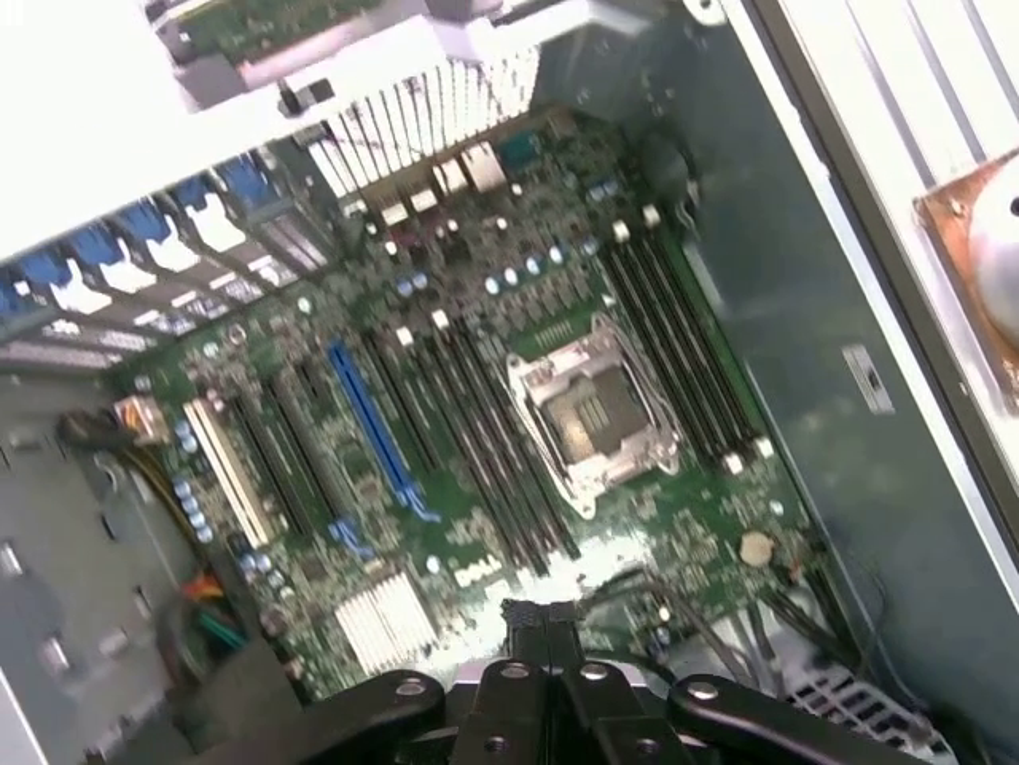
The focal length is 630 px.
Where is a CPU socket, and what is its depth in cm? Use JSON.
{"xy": [593, 410], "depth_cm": 36.5}
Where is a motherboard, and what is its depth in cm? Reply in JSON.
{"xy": [500, 407], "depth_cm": 36.3}
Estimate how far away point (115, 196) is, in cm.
20.7
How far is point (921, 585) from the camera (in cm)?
29.5
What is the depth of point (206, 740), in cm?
24.7
